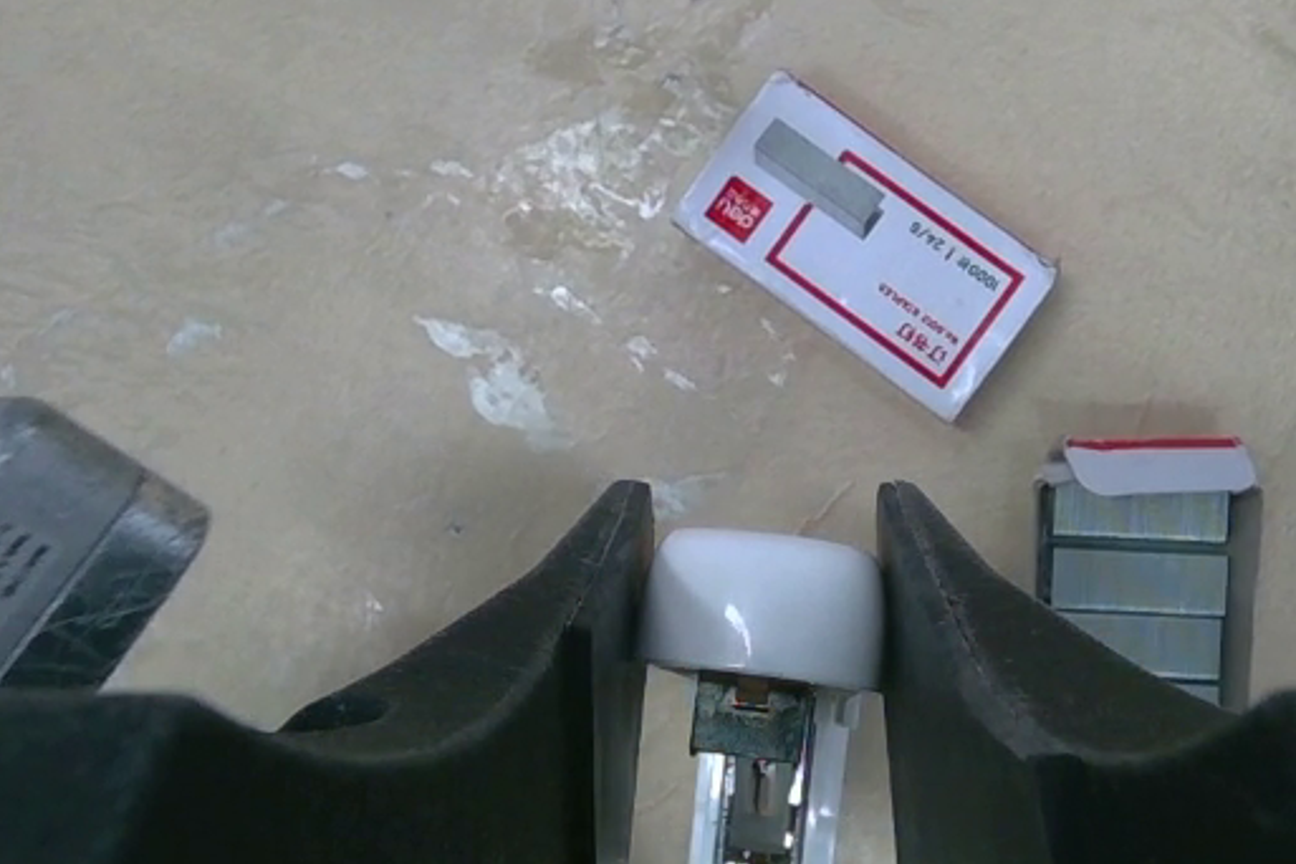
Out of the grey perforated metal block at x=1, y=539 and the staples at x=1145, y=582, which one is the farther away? The staples is the more distant one.
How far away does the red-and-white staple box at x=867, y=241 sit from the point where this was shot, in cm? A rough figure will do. The depth is 21 centimeters.
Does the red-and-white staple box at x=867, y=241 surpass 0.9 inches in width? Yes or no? Yes
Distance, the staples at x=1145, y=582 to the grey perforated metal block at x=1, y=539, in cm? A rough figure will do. Around 19 centimeters, point to point.
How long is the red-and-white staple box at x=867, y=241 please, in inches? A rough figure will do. Somewhere around 3 inches.
